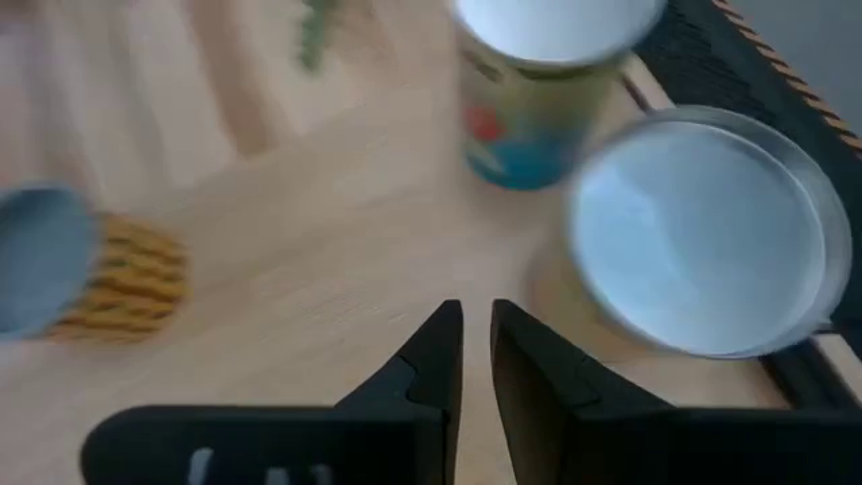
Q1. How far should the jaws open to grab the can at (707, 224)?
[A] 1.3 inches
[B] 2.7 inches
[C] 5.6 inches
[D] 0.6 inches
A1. [B]

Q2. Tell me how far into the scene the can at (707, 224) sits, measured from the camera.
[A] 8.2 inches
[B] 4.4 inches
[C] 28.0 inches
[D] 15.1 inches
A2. [B]

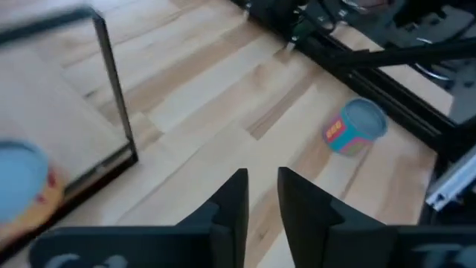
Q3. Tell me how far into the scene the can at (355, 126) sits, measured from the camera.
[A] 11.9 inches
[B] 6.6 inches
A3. [A]

